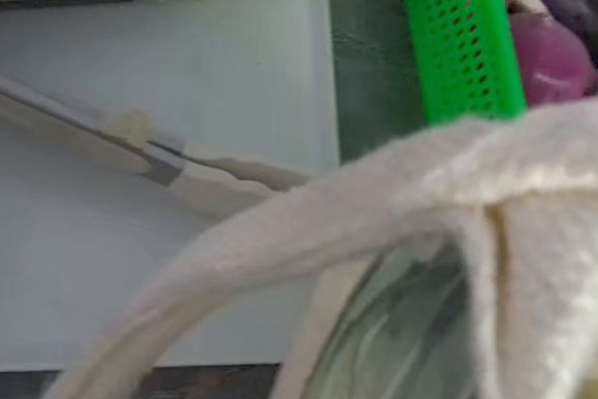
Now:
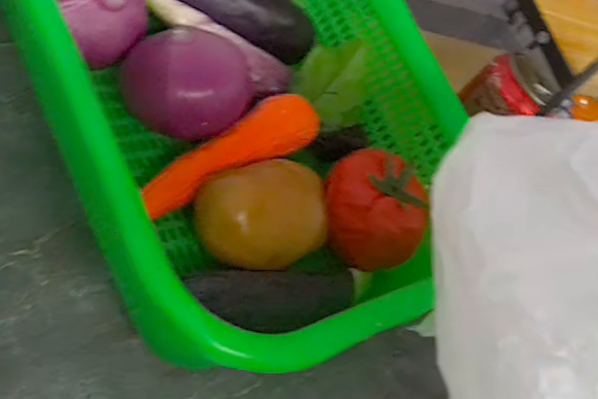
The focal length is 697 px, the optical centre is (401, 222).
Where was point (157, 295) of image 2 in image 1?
hidden
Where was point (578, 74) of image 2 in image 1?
out of view
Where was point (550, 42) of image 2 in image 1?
out of view
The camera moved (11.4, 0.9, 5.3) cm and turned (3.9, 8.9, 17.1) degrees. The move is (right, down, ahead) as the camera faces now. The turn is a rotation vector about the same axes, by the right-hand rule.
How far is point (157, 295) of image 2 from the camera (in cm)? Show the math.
In image 1: hidden, so can't triangulate
Depth by eye ≈ 28.4 cm
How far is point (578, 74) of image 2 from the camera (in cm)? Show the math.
In image 1: out of view, so can't triangulate
Depth by eye ≈ 43.9 cm
